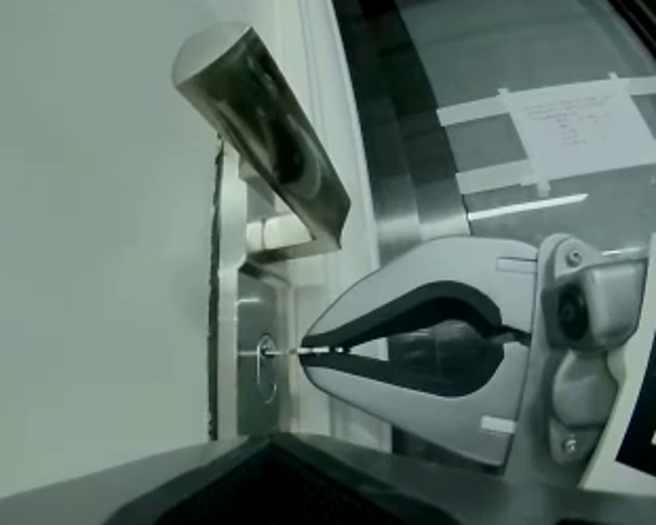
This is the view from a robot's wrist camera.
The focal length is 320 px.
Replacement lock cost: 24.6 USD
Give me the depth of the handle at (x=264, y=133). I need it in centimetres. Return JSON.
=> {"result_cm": 8.9}
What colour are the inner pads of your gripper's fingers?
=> They are black.
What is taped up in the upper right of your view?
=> It is a sheet of paper with writing on it.
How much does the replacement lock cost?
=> 24.6 USD
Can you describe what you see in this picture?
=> I see my gripper holding a small, thin metal item up to the lock on a door edge, below a shiny metal handle, with a handwritten note taped up in the background.
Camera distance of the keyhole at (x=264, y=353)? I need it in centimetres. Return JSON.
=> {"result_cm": 16.7}
